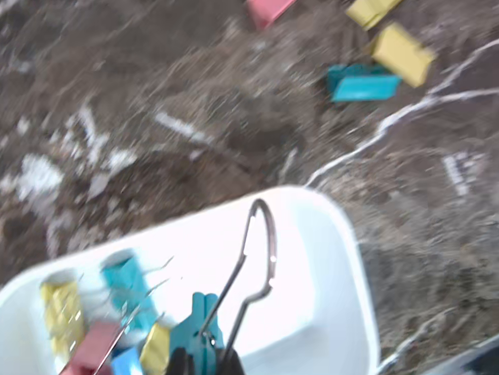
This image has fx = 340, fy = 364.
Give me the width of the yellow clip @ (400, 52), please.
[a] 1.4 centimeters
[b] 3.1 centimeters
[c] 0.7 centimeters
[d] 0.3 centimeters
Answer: b
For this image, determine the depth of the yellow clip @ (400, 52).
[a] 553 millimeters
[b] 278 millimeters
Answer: b
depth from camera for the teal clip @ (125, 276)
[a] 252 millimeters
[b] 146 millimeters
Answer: a
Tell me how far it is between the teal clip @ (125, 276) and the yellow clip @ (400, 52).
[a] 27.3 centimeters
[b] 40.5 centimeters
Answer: a
